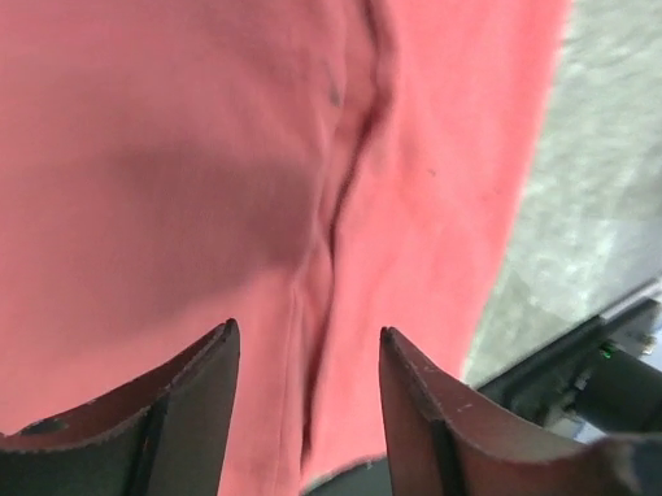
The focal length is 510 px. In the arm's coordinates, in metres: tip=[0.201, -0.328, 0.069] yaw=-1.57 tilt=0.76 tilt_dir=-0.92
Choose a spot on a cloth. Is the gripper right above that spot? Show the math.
Cloth: pixel (164, 149)
Where the gripper would land: (228, 274)
Gap right in the picture ≈ -0.019 m
Gap up in the picture ≈ 0.048 m
Picture right, in the arm's axes = (cos(yaw), sin(yaw)) = (cos(-1.57), sin(-1.57)) = (0.001, -1.000)
Picture up, in the arm's axes = (-sin(yaw), cos(yaw)) = (1.000, 0.001)
Move = gap right × picture right + gap up × picture up = -0.019 × (0.001, -1.000) + 0.048 × (1.000, 0.001) = (0.048, 0.019) m
New position = tip + move = (0.201, -0.328) + (0.048, 0.019) = (0.249, -0.309) m
Length of the move = √(0.048² + 0.019²) = 0.052 m
Lined up (within 0.02 m)? 0.052 ≥ 0.02, so no
